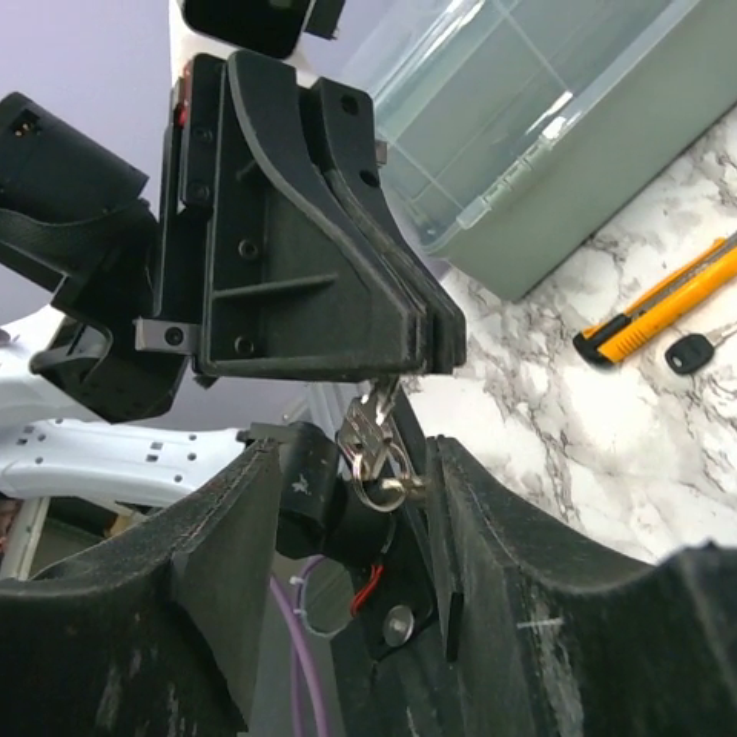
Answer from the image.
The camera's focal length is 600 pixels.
Would turning the camera left swing it away from or toward the key seen at (x=693, y=349)?
Answer:
away from
After the wrist spins the camera 180 degrees about its viewing axis, where does the key seen at (x=693, y=349) appear, right or left?
Answer:
left
